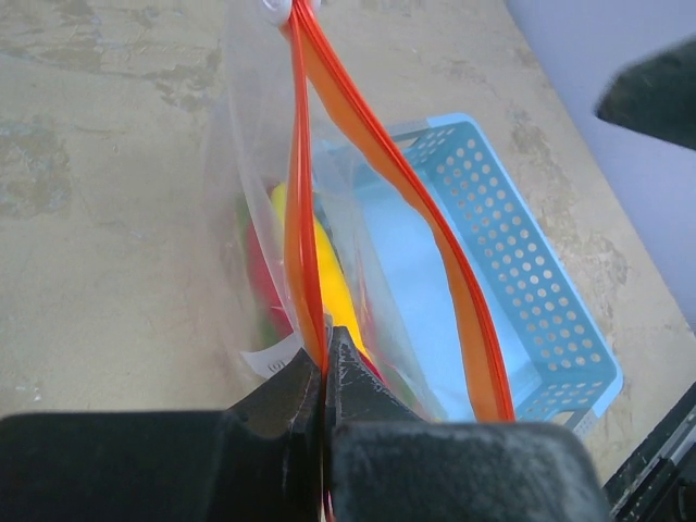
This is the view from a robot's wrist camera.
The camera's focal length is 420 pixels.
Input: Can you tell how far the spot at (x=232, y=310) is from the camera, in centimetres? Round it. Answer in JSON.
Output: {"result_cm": 33}
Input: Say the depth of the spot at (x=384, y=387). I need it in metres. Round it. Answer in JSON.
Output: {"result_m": 0.09}
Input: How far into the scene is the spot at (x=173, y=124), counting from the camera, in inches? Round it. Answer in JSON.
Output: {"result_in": 14}
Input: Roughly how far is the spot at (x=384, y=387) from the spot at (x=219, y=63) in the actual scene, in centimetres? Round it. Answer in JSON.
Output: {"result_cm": 41}
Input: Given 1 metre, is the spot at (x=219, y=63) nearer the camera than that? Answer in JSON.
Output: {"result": true}
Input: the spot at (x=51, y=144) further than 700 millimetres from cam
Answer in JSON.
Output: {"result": false}
